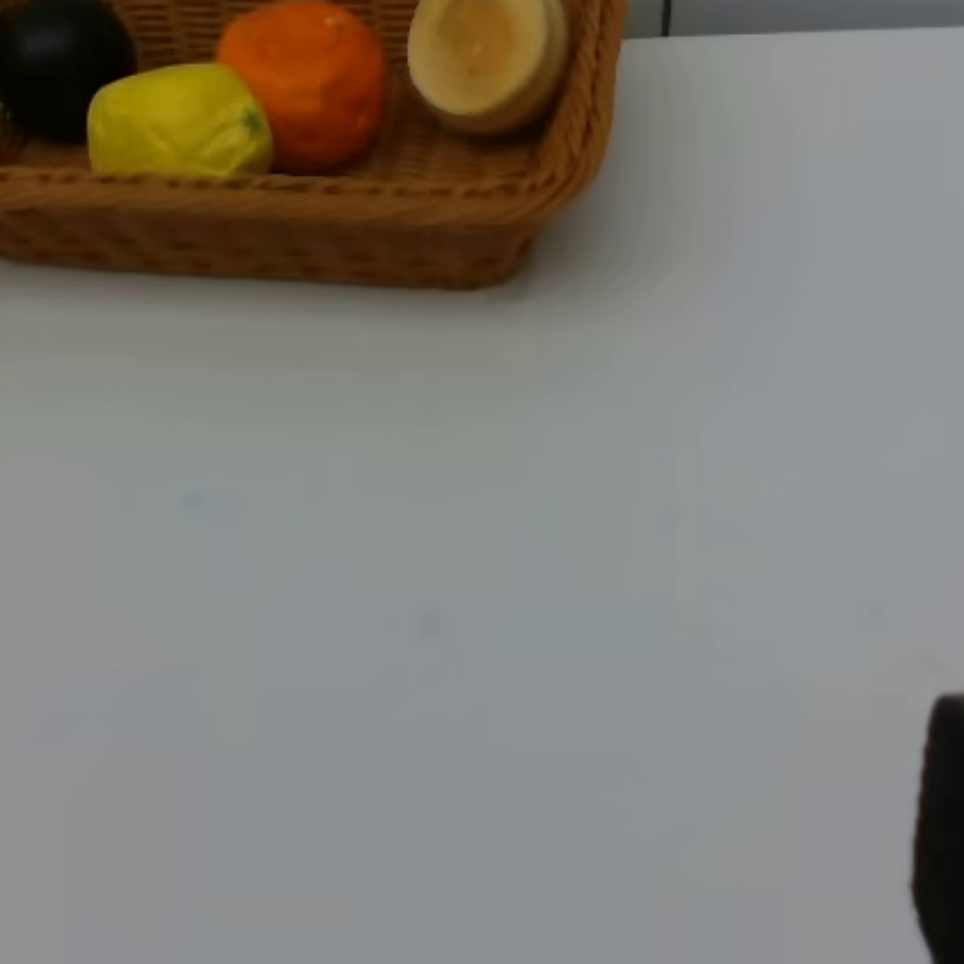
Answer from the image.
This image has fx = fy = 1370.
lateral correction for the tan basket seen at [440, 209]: Right
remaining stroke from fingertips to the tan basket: 0.389m
